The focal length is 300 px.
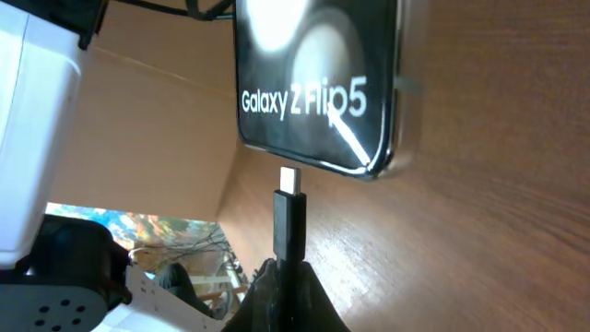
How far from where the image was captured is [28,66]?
0.566 feet

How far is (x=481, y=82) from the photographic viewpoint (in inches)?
13.25

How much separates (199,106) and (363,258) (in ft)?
1.94

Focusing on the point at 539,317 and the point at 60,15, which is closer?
the point at 60,15

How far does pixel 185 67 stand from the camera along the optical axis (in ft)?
2.47

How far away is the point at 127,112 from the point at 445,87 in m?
0.70

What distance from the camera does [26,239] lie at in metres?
0.22

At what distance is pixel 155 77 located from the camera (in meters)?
0.73

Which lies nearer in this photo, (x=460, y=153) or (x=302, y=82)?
(x=302, y=82)

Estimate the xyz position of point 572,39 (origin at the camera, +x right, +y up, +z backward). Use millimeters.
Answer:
(260, 117, -276)

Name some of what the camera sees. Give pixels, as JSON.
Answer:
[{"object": "phone", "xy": [317, 78]}]

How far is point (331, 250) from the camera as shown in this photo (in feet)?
1.60

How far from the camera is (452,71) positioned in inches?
14.55

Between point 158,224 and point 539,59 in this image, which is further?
point 158,224

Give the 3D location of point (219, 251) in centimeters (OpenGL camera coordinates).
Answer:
(-61.7, -73.4, -254.8)

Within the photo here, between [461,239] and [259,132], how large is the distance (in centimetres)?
31.4

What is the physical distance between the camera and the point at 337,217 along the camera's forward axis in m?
0.49

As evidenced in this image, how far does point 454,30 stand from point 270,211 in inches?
18.76
